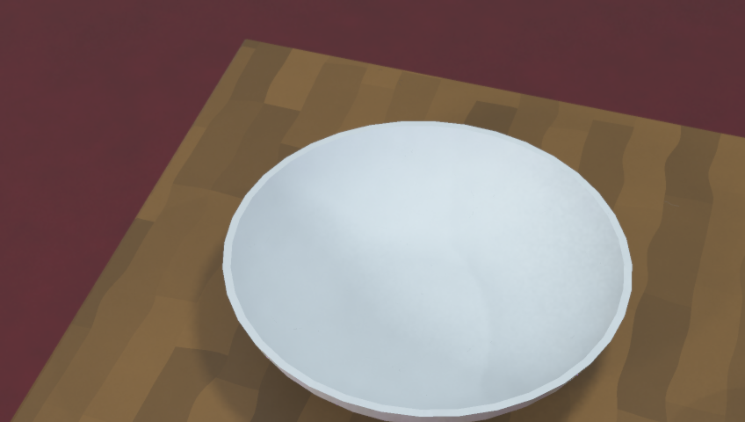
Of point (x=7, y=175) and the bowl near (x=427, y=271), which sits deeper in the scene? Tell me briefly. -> The more distant is point (x=7, y=175).
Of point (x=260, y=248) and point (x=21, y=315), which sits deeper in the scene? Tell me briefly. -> The more distant is point (x=21, y=315).
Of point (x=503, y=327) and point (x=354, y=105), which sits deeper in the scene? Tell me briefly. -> The more distant is point (x=354, y=105).
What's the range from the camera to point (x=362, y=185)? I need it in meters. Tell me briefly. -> Approximately 0.574 metres.
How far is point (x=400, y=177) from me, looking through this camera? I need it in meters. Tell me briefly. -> Estimated at 0.577 metres.
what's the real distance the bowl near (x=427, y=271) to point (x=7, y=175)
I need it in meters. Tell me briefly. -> Estimated: 1.295 metres.
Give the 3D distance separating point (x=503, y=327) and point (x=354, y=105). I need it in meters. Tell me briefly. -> 0.152 metres
